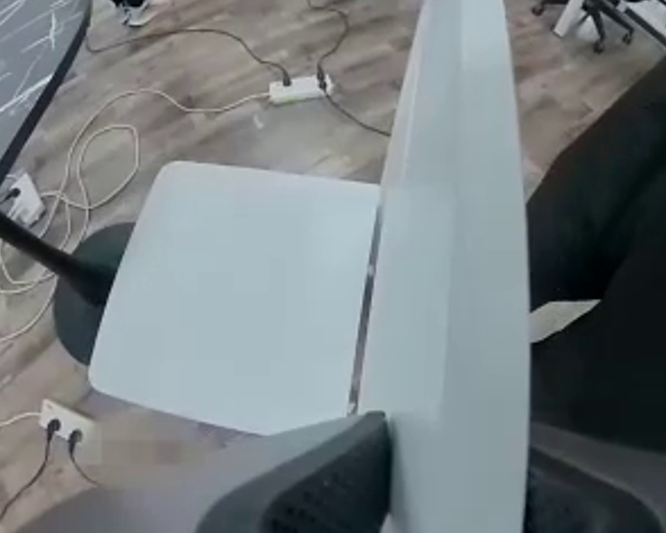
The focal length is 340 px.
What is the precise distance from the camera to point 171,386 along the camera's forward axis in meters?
0.429

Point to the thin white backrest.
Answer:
[449, 354]

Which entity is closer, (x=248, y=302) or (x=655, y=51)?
(x=248, y=302)

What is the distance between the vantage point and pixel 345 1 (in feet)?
4.583

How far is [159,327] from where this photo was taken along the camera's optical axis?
1.510 feet

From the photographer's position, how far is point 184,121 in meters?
1.182

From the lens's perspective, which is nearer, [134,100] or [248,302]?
[248,302]

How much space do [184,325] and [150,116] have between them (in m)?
1.096

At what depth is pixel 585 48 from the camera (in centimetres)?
125.3

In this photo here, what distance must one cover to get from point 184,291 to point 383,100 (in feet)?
3.249

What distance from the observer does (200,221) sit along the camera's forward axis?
1.699 ft

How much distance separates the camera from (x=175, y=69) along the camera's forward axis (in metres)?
1.296

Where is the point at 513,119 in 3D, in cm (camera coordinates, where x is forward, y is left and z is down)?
(7.4, -4.4, -3.8)

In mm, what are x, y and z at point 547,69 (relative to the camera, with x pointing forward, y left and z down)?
(1204, -928, -908)

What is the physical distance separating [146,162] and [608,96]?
194.0cm

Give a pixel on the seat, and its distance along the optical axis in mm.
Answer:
(232, 295), 466 mm

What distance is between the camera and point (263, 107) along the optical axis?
1.170m

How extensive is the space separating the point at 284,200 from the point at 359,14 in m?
1.337

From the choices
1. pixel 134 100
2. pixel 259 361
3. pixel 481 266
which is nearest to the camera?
pixel 481 266
